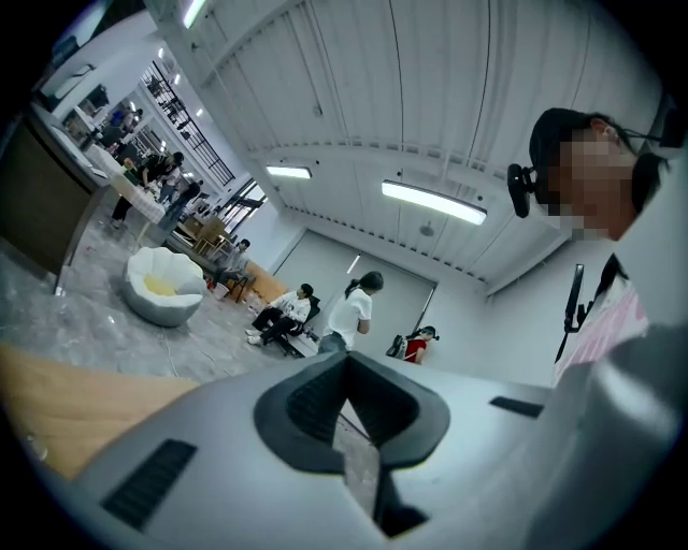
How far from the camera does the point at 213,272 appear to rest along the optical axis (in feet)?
9.267

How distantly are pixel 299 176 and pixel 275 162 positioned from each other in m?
0.932

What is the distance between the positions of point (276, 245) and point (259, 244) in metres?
0.523

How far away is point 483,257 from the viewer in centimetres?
185.1

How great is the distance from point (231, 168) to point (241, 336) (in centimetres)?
658.6

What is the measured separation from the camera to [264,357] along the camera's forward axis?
1.731 metres

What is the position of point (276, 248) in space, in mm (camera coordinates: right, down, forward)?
(-1519, -571, 3404)

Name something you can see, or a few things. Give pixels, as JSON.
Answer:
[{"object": "white cushion seat", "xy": [161, 287]}]

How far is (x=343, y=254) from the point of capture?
3248mm

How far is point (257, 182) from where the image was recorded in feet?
9.889

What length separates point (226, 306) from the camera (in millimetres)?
2232

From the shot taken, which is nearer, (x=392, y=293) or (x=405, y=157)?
(x=405, y=157)

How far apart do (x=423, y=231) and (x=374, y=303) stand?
4.771 ft

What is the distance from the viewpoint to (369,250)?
2.956 meters

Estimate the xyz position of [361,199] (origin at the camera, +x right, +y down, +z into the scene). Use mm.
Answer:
(242, -1146, 2332)

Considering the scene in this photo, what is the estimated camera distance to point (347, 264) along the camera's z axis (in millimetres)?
3135

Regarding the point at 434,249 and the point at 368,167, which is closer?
the point at 368,167
